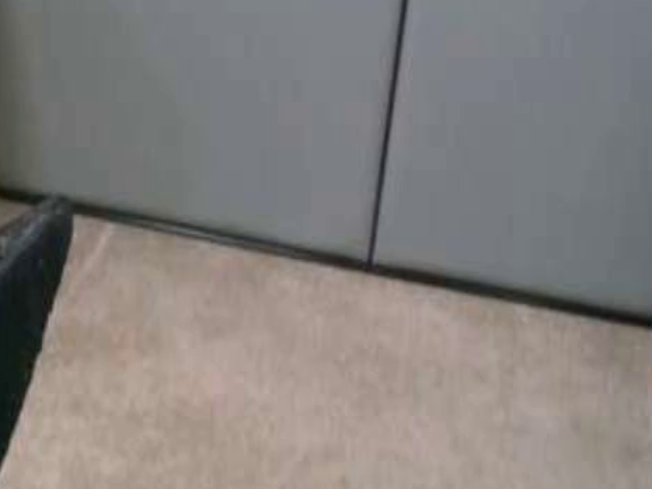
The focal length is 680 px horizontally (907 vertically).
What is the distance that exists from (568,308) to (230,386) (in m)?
0.462

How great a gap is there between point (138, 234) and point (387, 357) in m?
0.366

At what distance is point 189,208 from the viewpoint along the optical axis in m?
0.929

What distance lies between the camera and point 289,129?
86.9 cm

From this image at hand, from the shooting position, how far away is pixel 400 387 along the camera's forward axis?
0.738 meters

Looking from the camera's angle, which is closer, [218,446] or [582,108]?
[218,446]

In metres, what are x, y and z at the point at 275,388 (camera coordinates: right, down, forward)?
(-0.054, 0.113, 0.717)

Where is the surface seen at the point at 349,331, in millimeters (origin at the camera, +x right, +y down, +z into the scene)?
(26, 77, 815)

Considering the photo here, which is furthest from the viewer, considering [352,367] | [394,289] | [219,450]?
[394,289]

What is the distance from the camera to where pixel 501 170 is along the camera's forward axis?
834 millimetres

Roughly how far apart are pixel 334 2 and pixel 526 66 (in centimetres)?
23.0

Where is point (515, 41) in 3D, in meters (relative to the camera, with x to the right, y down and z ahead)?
(0.215, -0.175, 0.780)

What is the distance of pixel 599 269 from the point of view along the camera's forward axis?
2.848 feet

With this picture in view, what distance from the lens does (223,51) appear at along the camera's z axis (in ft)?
2.774

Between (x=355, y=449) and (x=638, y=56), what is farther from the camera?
(x=638, y=56)

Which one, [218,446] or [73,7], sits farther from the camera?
[73,7]

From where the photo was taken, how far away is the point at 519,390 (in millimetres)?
772

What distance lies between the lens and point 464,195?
0.852 meters

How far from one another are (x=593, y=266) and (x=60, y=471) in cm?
64.2

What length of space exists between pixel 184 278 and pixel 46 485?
0.966 ft

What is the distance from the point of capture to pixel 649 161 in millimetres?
811

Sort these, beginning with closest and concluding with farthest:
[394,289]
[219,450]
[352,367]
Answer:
[219,450] → [352,367] → [394,289]

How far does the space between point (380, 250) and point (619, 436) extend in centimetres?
33.0
